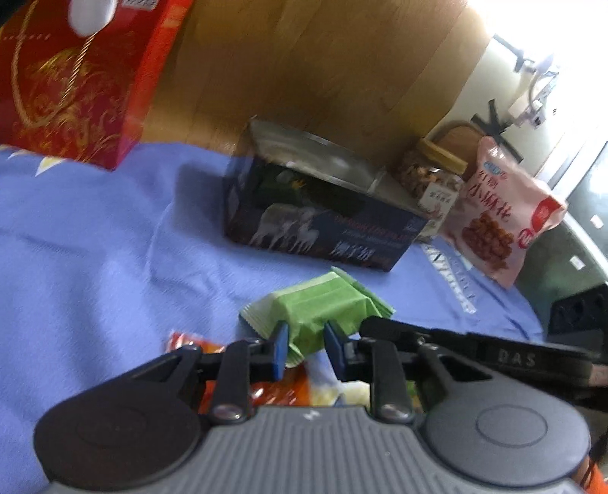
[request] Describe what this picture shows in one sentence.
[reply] A robot gripper reaches over a table with a blue cloth, near a green packet, a dark box, a jar, a pink snack bag and a red gift bag.
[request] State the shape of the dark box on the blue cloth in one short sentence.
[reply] It is rectangular.
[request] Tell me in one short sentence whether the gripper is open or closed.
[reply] The gripper is open.
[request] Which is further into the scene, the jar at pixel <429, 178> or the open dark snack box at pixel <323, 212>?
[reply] the jar
